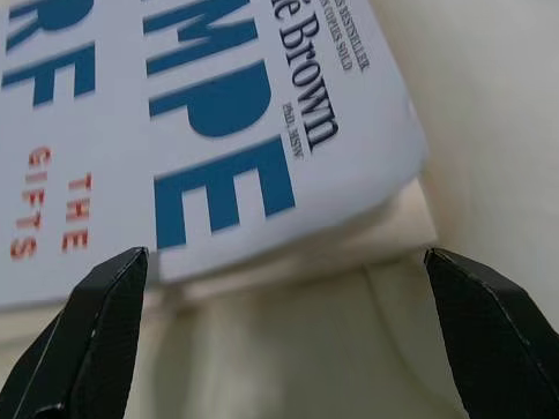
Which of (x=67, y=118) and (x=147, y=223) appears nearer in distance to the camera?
(x=147, y=223)

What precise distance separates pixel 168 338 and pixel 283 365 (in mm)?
38

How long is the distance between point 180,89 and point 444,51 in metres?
0.083

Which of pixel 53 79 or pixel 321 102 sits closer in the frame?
pixel 321 102

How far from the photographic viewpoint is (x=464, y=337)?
9.5 cm

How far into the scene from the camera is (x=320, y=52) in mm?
143

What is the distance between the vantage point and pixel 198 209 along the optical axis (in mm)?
128

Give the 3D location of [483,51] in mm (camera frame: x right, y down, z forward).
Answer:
(60, -47, 141)

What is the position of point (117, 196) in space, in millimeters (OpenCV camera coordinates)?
(-48, -4, 136)

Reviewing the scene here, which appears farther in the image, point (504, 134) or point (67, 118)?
point (67, 118)

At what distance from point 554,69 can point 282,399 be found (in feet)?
0.406

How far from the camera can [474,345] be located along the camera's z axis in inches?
3.58

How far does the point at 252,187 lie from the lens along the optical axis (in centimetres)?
12.7

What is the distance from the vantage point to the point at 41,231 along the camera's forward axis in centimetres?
13.5

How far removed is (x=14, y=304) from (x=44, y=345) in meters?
0.066

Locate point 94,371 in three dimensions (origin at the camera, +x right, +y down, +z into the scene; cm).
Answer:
(-3.0, 2.6, 7.3)

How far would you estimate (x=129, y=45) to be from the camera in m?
0.165

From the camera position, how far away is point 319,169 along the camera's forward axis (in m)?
0.124

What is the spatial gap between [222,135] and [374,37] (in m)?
0.054

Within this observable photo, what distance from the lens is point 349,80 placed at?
0.442 ft

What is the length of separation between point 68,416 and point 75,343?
0.039 feet
